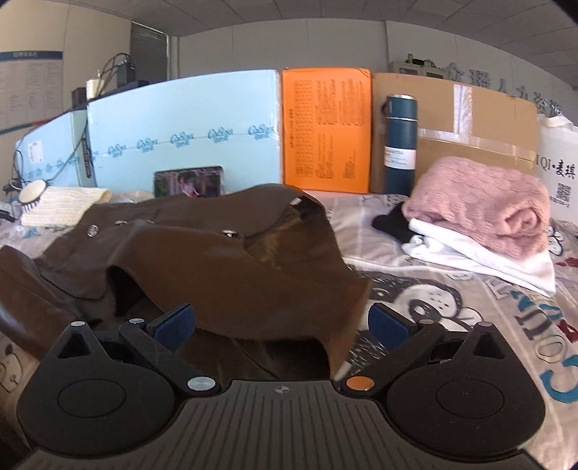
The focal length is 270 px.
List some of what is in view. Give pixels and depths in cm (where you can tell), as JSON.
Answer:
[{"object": "pink knitted sweater", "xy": [480, 210], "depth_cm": 24.8}, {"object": "blue flask", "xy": [401, 145], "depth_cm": 44.1}, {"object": "dark cloth", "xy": [391, 222], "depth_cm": 33.8}, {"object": "cardboard box", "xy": [470, 123], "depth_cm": 42.5}, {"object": "white garment", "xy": [470, 257], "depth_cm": 25.9}, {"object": "jacket", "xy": [223, 263]}]

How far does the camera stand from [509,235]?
0.227m

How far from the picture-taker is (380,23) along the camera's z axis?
272.0 cm

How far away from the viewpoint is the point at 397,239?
32.4 cm

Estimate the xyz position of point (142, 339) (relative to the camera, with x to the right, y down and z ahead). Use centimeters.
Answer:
(-4.0, 2.9, 6.7)

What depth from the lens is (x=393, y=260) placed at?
0.283 metres

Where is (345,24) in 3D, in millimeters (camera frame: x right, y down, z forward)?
(903, -3030, 2843)

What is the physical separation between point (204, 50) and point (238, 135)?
398.9 centimetres

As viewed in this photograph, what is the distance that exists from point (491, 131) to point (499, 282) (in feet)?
1.297

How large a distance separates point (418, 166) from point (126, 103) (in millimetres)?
654

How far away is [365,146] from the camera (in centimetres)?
52.6

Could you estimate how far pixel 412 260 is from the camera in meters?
0.280

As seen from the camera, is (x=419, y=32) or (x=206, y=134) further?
(x=419, y=32)

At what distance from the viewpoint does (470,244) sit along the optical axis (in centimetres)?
25.9

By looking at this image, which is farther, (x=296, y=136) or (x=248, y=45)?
(x=248, y=45)

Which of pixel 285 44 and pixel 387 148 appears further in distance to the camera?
pixel 285 44

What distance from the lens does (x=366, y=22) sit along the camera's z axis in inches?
108.68

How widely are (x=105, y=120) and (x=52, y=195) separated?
0.740 ft
